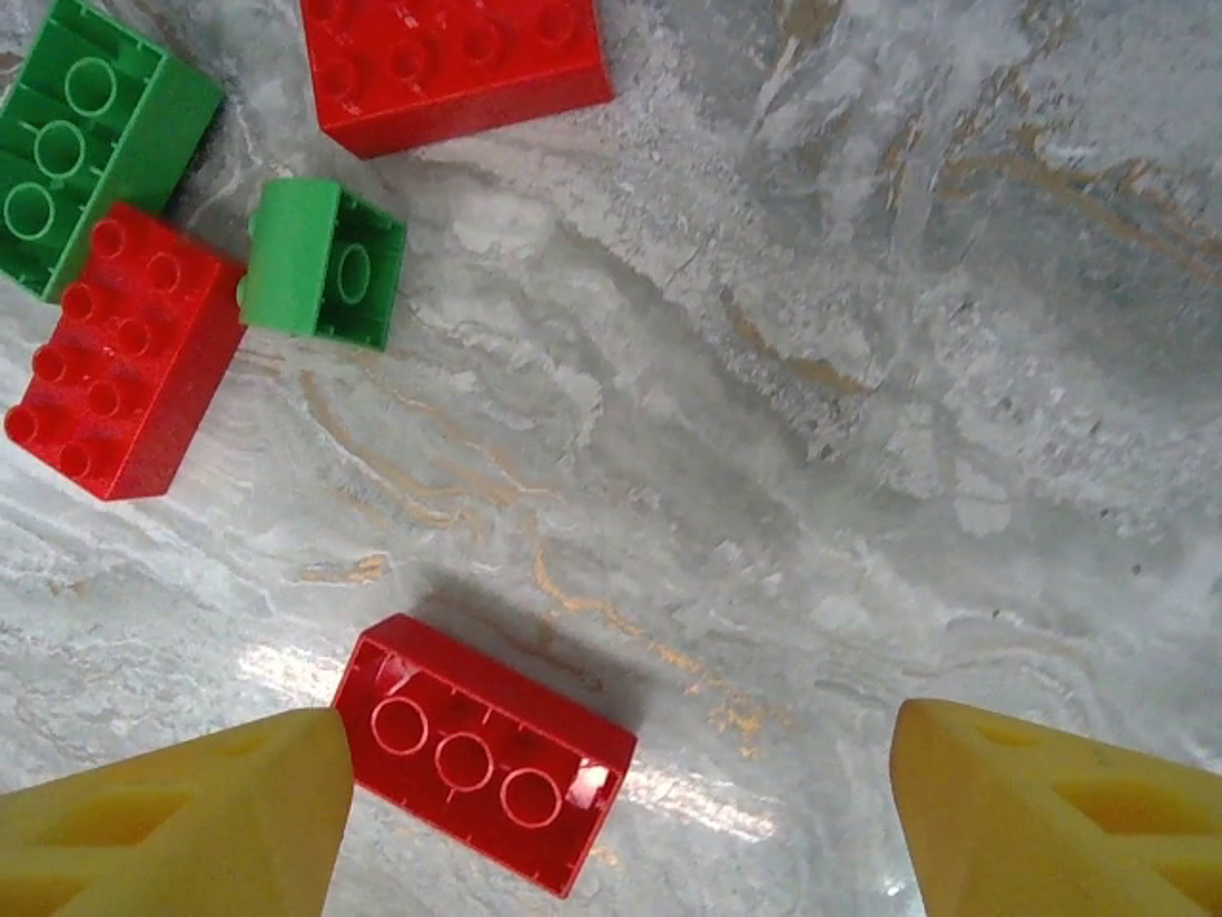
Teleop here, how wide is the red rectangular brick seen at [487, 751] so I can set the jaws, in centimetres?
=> 3.6 centimetres wide.
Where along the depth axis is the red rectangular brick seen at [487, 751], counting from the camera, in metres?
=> Depth: 0.157 metres.
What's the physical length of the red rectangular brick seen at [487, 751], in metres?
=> It's 0.064 metres long.
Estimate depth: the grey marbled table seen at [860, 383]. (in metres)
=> About 0.164 metres from the camera.
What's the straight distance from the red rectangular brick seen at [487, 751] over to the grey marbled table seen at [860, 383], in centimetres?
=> Estimated: 11.3 centimetres.
